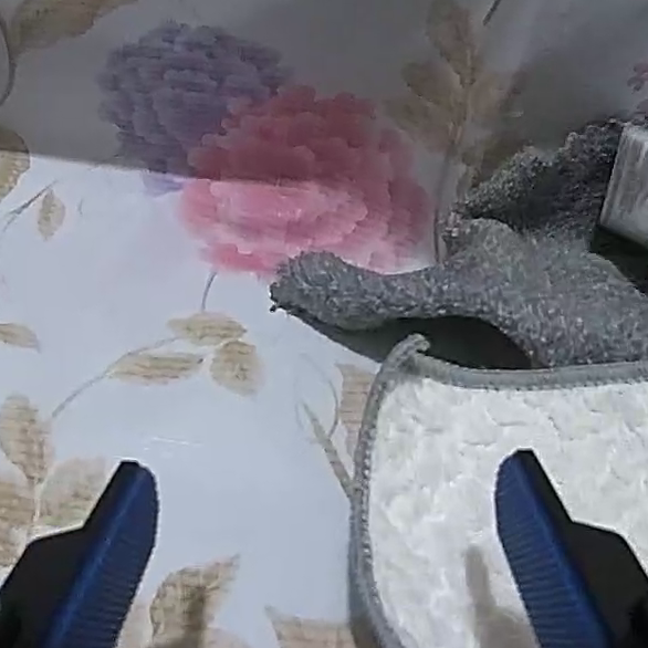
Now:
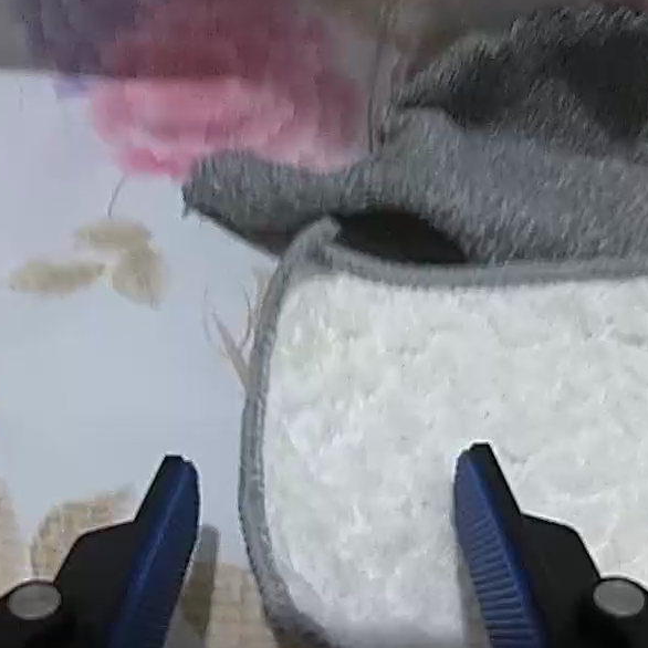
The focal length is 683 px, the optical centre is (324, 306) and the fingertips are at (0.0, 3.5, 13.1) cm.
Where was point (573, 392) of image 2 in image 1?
[618, 477]
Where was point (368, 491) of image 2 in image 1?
[451, 562]
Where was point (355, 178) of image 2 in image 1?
[435, 289]
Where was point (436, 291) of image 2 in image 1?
[505, 391]
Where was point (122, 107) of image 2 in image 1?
[208, 204]
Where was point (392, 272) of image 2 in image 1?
[468, 376]
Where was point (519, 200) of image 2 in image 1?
[573, 306]
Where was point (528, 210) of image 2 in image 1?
[582, 318]
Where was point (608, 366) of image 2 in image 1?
out of view
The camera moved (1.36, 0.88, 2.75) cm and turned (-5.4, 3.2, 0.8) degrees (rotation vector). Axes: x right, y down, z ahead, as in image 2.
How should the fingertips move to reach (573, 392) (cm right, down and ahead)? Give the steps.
Match in image 1: (618, 477)
Lens distortion: too large to triangulate
Estimated depth ~ 14.2 cm
Right of the camera ~ 5.5 cm
Down from the camera ~ 1.9 cm
From the fingertips = (right, down, depth) - fingertips = (5.5, 1.9, 14.2) - (0.0, 3.5, 13.1) = (5.5, -1.6, 1.1) cm
Would the fingertips close on that exact spot? no
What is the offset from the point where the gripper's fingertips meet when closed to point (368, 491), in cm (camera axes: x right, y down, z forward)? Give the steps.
Match in image 1: (451, 562)
Lens distortion: too large to triangulate
Estimated depth ~ 12.2 cm
Right of the camera = (x - centre x) * depth / focal length = (368 - 324) * 12.2 / 683 = 0.8 cm
Down from the camera = (y - centre y) * depth / focal length = (491 - 306) * 12.2 / 683 = 3.3 cm
From the fingertips = (right, down, depth) - fingertips = (0.8, 3.3, 12.2) - (0.0, 3.5, 13.1) = (0.8, -0.2, -0.9) cm
Would the fingertips close on that exact spot? yes
